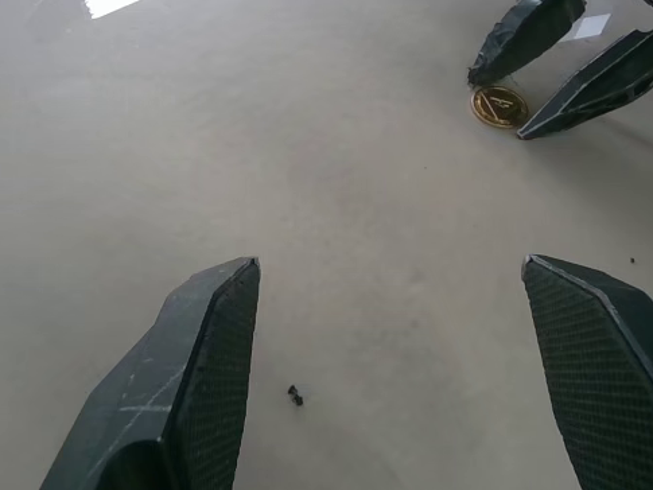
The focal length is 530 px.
distance from camera to the point at [369, 389] = 6 inches
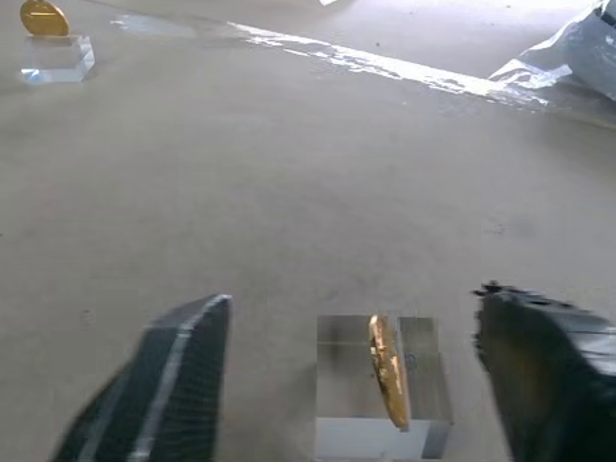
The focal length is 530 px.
distance from camera to the point at [54, 102] = 10 inches
